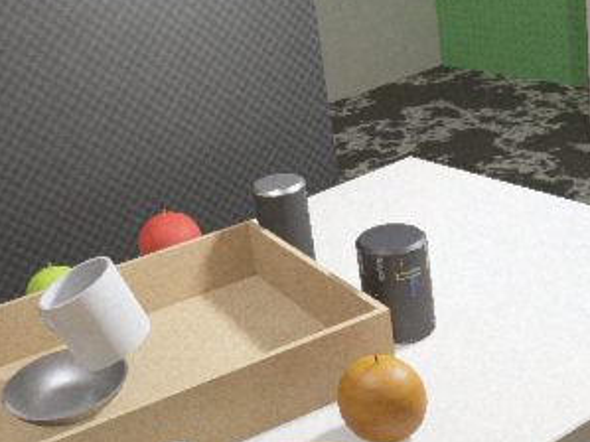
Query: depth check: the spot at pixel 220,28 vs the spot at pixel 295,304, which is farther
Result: the spot at pixel 220,28
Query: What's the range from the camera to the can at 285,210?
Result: 110.8 cm
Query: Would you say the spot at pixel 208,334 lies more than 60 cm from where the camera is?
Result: yes
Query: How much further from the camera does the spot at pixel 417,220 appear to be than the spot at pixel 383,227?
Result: 27.7 cm
